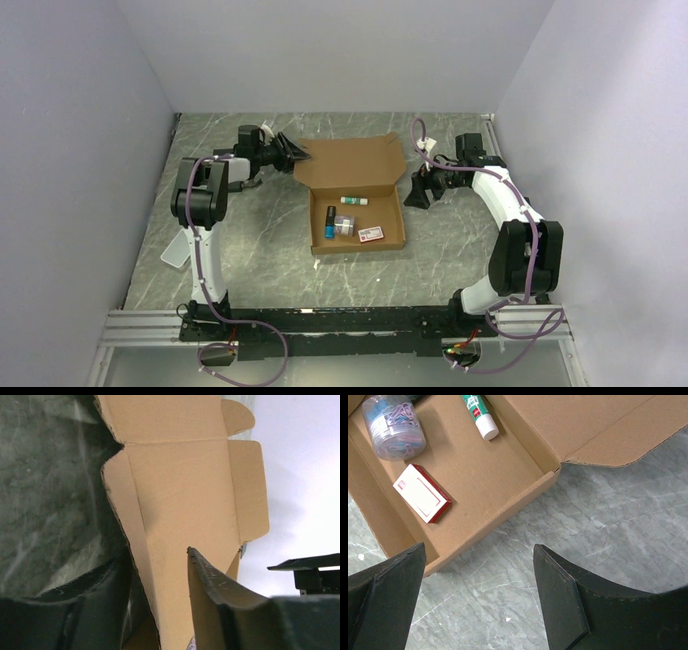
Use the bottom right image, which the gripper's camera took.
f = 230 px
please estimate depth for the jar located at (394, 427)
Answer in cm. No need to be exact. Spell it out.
twenty-five centimetres
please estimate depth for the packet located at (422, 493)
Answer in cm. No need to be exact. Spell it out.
twenty-eight centimetres
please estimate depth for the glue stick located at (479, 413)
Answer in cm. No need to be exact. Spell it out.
twenty-five centimetres
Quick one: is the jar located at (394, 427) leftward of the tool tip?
yes
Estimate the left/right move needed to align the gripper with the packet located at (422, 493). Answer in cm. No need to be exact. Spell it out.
left: seven centimetres
